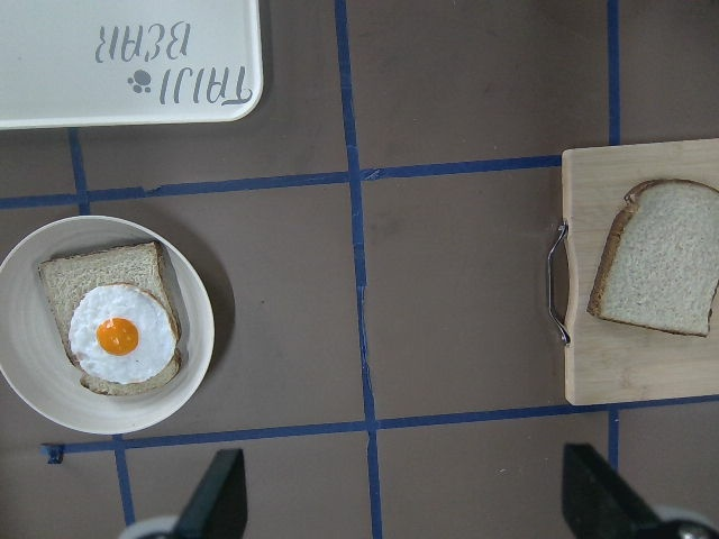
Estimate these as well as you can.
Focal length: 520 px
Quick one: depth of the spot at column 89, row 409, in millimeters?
Estimated at 485 mm.
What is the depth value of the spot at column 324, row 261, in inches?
Close to 18.9 in.
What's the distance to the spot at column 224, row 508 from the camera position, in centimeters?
Somewhere near 12.3 cm.
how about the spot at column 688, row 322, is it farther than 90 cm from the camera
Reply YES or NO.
NO
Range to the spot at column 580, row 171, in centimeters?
Depth: 46.0 cm.
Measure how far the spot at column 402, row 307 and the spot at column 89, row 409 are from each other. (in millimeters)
Close to 309 mm.
